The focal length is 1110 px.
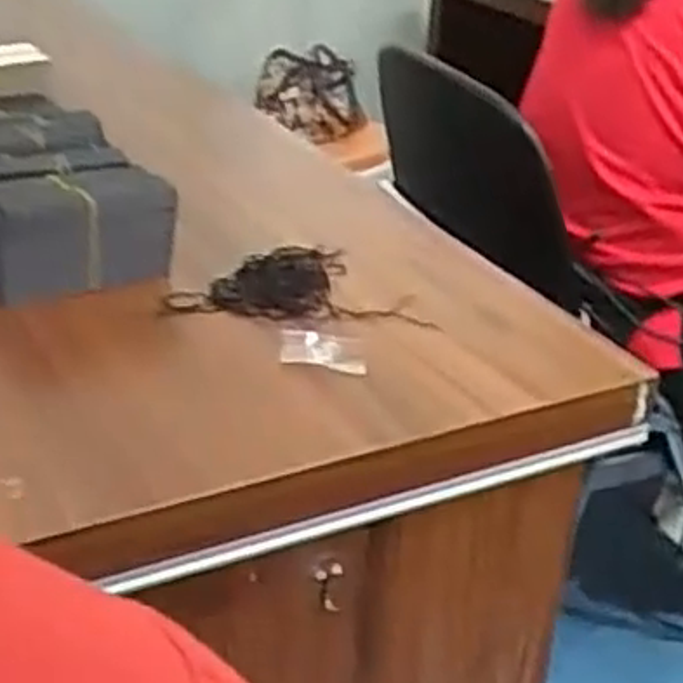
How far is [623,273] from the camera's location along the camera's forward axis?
1312 millimetres

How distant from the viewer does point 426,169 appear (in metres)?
1.70

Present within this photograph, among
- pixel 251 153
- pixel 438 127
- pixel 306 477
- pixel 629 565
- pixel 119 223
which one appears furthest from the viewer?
pixel 629 565

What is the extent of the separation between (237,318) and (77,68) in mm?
778

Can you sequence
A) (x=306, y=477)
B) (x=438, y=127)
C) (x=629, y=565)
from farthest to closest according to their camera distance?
(x=629, y=565) → (x=438, y=127) → (x=306, y=477)

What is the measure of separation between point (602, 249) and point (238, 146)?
0.45 metres

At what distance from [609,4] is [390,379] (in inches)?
28.03

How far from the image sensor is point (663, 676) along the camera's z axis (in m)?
1.62

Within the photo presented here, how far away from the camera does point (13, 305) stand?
82.6 centimetres

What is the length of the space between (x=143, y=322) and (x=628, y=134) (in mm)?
662

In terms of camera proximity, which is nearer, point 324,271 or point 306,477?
point 306,477

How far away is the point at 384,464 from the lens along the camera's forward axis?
2.205 ft

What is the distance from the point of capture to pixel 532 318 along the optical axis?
83.4 centimetres

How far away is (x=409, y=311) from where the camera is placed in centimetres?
84.4

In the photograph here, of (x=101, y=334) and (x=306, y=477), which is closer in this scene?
(x=306, y=477)

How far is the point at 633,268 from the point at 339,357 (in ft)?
2.11

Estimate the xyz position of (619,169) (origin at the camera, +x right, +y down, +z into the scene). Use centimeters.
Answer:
(31.6, -19.5, 125.7)

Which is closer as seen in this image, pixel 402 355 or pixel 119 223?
pixel 402 355

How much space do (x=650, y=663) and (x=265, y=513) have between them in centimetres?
118.2

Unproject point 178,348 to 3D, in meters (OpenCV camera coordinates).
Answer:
(-0.117, 0.005, 0.798)

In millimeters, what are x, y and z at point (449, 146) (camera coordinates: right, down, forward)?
(158, -285, 1627)

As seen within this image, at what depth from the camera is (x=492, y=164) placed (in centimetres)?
161.8

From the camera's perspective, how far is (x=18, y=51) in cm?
104.6
